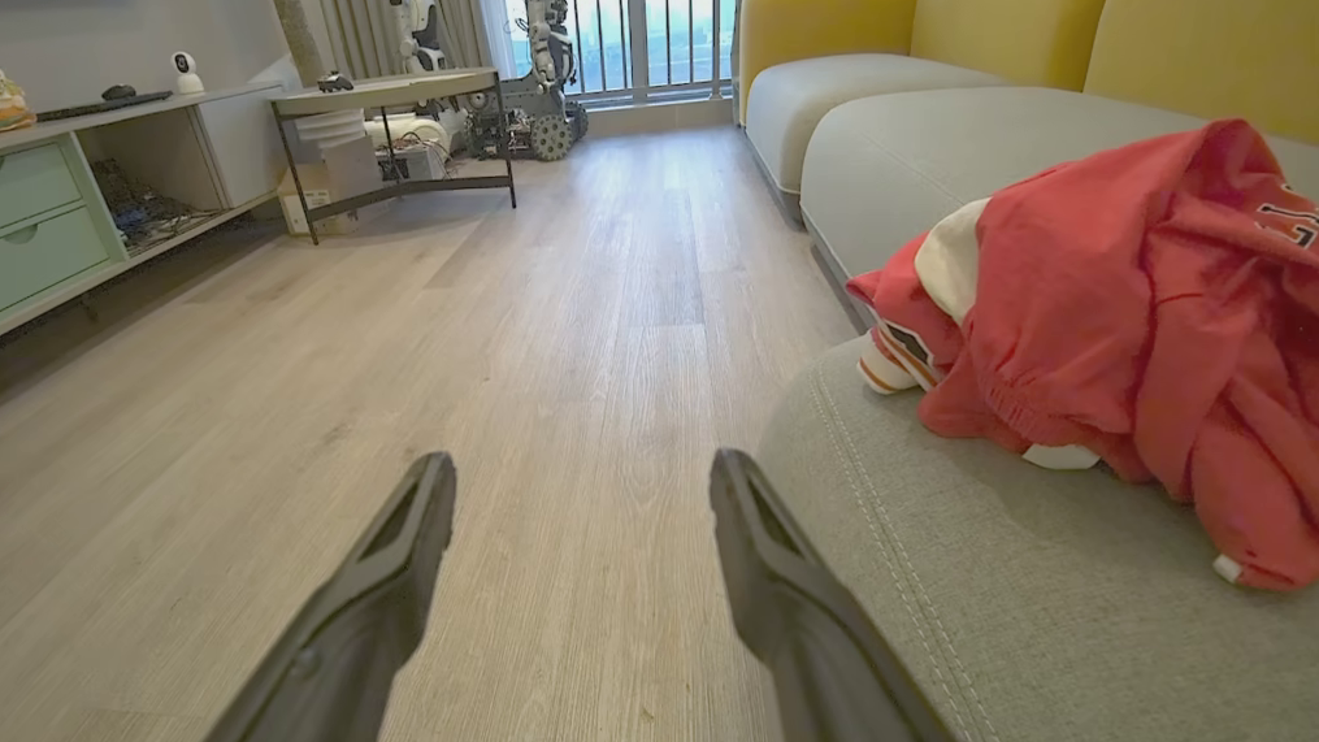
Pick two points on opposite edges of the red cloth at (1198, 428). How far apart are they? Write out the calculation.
Real size ~ 17.8 cm
Opposite edges: (1058, 167), (1285, 588)
Size in the image = sqrt((1285 - 1058)**2 + (588 - 167)**2) = 478 px
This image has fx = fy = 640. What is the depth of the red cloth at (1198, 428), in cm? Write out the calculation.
Distance from the camera = focal length * real size / size in the image = 640 * 17.8 / 478 = 23.8 cm
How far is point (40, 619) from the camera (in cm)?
80.6
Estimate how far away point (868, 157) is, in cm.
110.5
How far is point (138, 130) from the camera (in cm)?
193.9
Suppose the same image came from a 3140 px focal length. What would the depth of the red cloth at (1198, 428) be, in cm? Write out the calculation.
Distance from the camera = focal length * real size / size in the image = 3140 * 17.8 / 478 = 116.9 cm
